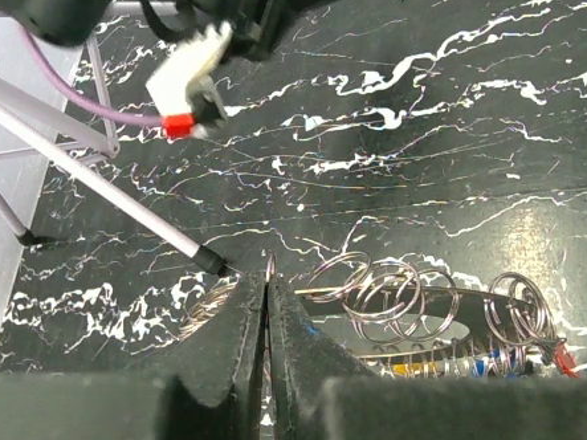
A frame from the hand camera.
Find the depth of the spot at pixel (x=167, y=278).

49.8 cm

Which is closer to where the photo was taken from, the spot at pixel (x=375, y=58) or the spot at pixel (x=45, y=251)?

the spot at pixel (x=375, y=58)

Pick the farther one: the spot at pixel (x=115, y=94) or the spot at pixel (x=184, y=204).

the spot at pixel (x=115, y=94)

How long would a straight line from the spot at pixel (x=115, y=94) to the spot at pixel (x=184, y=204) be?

25.2 cm

